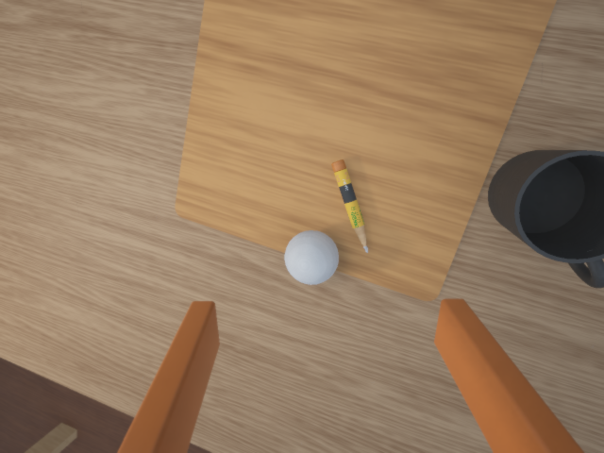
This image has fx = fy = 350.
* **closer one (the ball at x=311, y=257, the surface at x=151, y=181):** the ball at x=311, y=257
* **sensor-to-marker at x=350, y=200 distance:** 354 mm
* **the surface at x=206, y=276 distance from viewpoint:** 441 mm
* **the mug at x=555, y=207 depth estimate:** 315 mm
